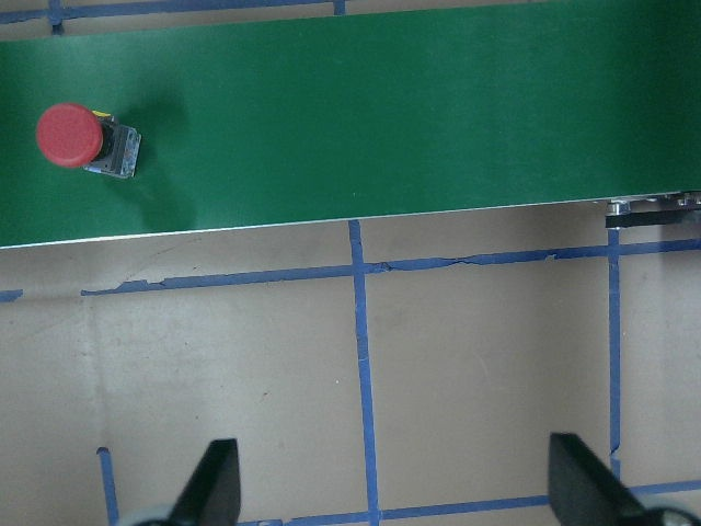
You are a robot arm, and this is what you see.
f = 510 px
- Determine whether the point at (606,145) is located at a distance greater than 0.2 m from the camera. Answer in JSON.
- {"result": true}
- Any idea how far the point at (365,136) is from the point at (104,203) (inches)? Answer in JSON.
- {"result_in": 7.9}
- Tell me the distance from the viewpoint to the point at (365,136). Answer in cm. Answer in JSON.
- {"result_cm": 38.3}
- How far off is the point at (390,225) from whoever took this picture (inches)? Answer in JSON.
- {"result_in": 18.2}
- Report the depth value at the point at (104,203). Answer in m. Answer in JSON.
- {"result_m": 0.381}
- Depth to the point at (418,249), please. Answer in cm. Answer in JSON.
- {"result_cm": 46.5}
